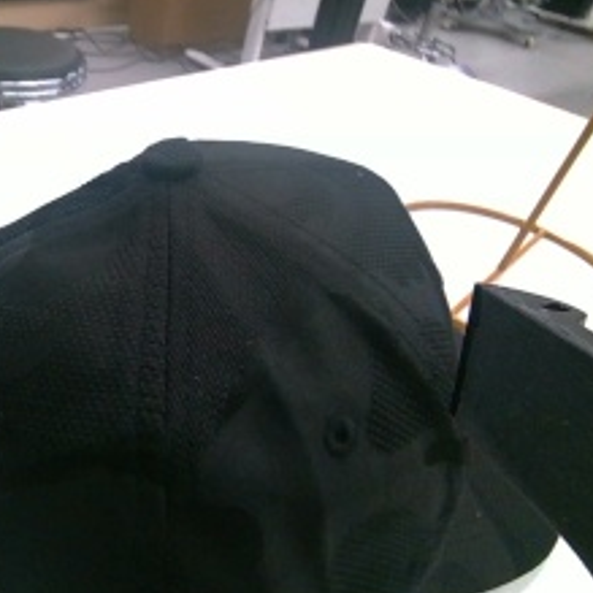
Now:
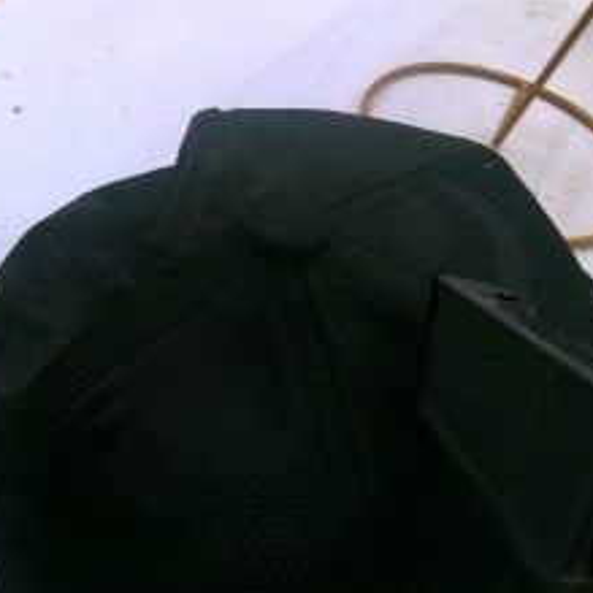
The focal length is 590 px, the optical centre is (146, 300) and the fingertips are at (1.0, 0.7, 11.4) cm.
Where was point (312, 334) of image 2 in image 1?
[165, 220]
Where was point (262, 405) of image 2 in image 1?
[115, 256]
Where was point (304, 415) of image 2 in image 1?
[141, 267]
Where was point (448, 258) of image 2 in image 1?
[287, 203]
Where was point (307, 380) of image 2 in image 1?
[150, 245]
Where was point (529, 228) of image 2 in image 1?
[373, 212]
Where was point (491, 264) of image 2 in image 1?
[319, 214]
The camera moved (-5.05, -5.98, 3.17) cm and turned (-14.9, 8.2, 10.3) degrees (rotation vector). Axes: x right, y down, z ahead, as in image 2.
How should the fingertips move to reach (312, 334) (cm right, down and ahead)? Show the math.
In image 1: (165, 220)
Lens distortion: small
Without the rotation = (165, 220) rotated by (14.9, -8.2, -10.3) degrees = (48, 59)
Disparity in y = 59 − 334 = -275 px
Pixels from centre = 59 − 300 = -241 px
Depth = (focal length × move down − pixels from centre × move ahead) / disparity = (590 × (-5.98) − (-241) × 3.17) / (-275) = (-3528.2 − (-763.97)) / (-275) = -2764.23 / (-275) = 10.1 cm
Right of the camera = (x − centre x) × depth / focal length = (312 − 146) × 10.1 / 590 = 2.8 cm
Down from the camera = (y − centre y) × depth / focal length = (334 − 300) × 10.1 / 590 = 0.6 cm
Offset = (right, down, depth) − fingertips = (2.8, 0.6, 10.1) − (1.0, 0.7, 11.4) = (1.8, -0.1, -1.3) cm
Between the fingers? yes
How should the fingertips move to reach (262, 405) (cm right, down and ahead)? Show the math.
In image 1: (115, 256)
Lens distortion: small
Without the rotation = (115, 256) rotated by (14.9, -8.2, -10.3) degrees = (2, 108)
Disparity in y = 108 − 405 = -297 px
Pixels from centre = 108 − 300 = -192 px
Depth = (focal length × move down − pixels from centre × move ahead) / disparity = (590 × (-5.98) − (-192) × 3.17) / (-297) = (-3528.2 − (-608.64)) / (-297) = -2919.56 / (-297) = 9.8 cm
Right of the camera = (x − centre x) × depth / focal length = (262 − 146) × 9.8 / 590 = 1.9 cm
Down from the camera = (y − centre y) × depth / focal length = (405 − 300) × 9.8 / 590 = 1.7 cm
Offset = (right, down, depth) − fingertips = (1.9, 1.7, 9.8) − (1.0, 0.7, 11.4) = (0.9, 1.0, -1.6) cm
Between the fingers? yes
